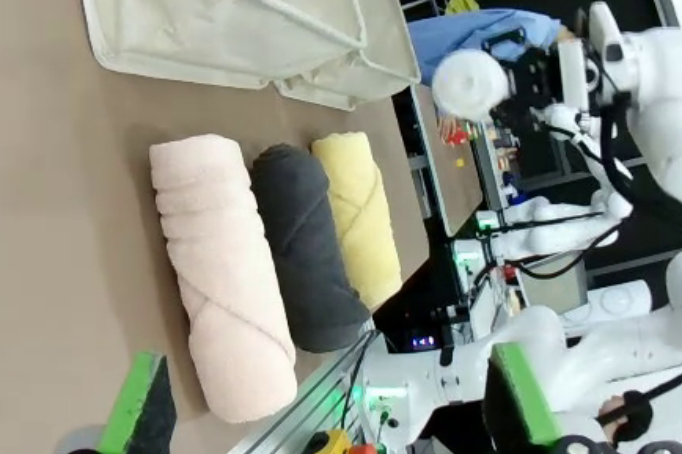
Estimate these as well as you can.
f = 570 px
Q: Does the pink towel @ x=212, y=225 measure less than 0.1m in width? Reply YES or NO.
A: YES
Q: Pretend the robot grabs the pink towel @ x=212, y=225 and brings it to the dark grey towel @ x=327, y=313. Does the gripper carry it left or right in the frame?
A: right
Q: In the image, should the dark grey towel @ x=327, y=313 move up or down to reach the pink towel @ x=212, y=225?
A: up
